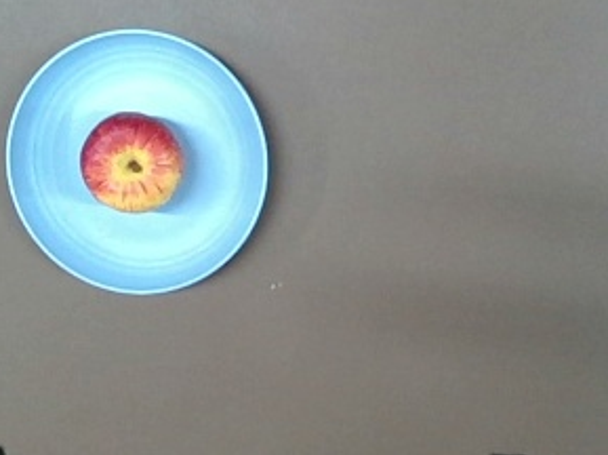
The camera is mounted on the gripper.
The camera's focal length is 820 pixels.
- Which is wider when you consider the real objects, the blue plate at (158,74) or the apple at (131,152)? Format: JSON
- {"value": "blue plate"}
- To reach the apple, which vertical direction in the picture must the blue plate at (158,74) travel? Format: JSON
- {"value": "down"}
